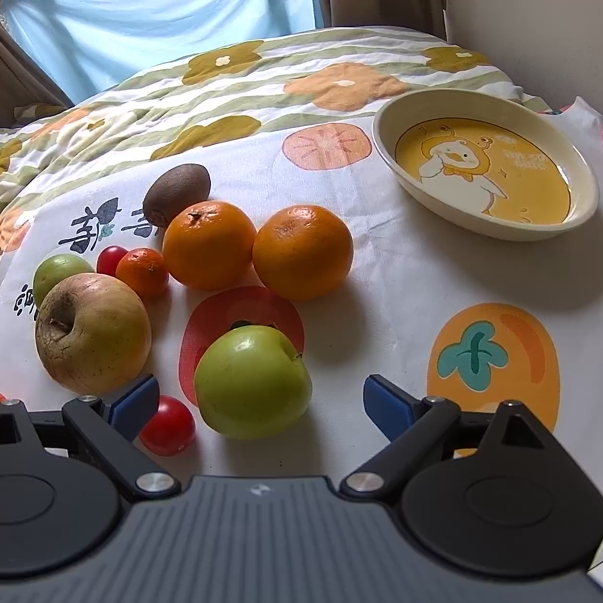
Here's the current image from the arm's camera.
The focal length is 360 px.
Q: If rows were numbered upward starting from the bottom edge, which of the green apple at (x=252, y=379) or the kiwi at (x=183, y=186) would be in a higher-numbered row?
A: the kiwi
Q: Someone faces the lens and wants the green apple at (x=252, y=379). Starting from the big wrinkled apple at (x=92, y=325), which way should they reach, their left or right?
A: left
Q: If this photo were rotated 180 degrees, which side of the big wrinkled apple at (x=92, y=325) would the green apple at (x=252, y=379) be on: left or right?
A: left
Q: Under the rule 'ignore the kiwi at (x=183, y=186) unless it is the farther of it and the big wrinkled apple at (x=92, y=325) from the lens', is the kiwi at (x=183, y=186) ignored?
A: no
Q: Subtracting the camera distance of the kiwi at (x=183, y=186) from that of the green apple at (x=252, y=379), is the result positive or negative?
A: negative
